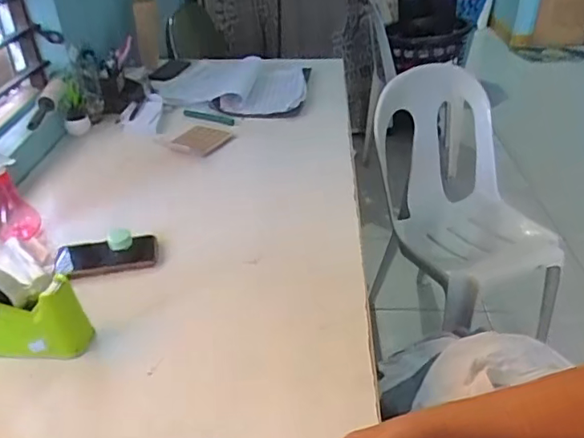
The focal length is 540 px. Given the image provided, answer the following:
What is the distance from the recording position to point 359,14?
6.103 ft

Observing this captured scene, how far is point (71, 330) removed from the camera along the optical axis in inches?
27.92

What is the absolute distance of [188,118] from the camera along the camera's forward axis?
1393mm

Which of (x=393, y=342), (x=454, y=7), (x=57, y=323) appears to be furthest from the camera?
(x=454, y=7)

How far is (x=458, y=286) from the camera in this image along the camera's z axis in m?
1.177

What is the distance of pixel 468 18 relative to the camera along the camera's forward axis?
2227mm

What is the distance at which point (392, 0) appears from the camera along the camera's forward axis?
1.827 m

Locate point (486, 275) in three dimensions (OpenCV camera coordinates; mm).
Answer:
(433, 126, 1203)

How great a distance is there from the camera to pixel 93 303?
0.869 meters

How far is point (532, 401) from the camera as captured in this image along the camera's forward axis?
436 millimetres

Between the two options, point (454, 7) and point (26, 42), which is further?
point (454, 7)

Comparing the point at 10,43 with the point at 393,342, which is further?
the point at 393,342

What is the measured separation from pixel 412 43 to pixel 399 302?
3.209ft

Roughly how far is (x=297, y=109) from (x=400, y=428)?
2.989ft

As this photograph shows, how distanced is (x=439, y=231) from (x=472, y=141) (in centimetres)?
78.2

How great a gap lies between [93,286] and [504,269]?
884 millimetres

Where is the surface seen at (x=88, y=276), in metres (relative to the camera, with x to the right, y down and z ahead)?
(-0.323, 0.091, 0.854)

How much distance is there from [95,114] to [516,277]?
43.75 inches

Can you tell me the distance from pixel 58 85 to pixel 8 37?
0.859 feet

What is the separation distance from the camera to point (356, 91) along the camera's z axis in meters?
2.070

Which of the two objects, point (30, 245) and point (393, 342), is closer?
point (30, 245)

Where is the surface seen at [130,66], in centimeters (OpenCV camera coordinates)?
(-50.1, -47.3, 166.8)

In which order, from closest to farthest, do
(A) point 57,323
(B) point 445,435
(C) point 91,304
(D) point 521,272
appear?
1. (B) point 445,435
2. (A) point 57,323
3. (C) point 91,304
4. (D) point 521,272
